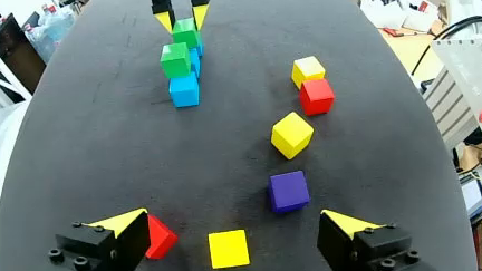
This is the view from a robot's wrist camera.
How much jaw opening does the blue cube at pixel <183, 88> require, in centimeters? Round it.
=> 3cm.
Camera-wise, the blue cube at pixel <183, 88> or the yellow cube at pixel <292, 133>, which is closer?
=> The yellow cube.
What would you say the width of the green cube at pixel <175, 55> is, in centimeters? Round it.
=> 3cm.
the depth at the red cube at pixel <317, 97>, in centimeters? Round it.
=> 25cm.
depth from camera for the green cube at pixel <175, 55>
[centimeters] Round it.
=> 25cm.
